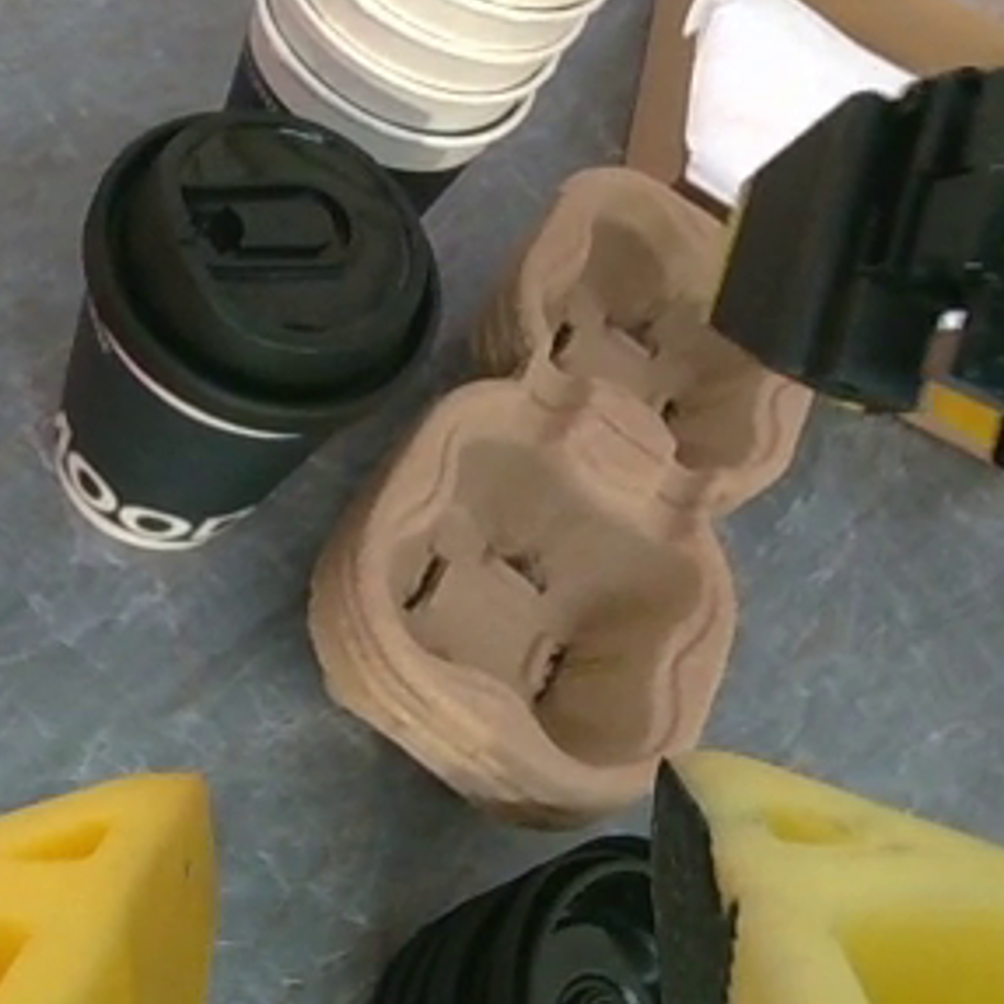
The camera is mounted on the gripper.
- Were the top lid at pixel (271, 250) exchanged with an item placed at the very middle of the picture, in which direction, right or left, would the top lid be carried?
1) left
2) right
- 2
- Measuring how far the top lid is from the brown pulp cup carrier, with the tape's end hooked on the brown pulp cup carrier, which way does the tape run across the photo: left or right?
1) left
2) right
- 1
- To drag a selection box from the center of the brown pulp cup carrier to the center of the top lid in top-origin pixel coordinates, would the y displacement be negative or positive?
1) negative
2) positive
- 1
